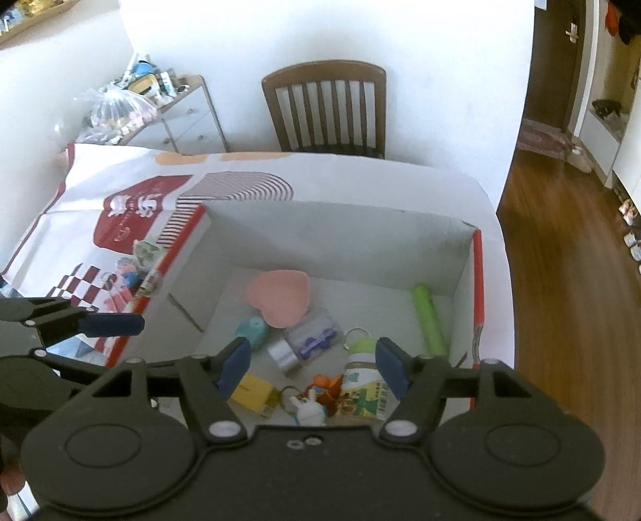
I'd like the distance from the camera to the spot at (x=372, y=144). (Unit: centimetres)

approx. 108.5 centimetres

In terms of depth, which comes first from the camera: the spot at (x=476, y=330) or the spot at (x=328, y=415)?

the spot at (x=476, y=330)

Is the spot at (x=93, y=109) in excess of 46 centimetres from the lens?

yes

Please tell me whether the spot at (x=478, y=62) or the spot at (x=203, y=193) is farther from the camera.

the spot at (x=478, y=62)

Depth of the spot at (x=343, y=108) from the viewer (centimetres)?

approx. 100.8 centimetres

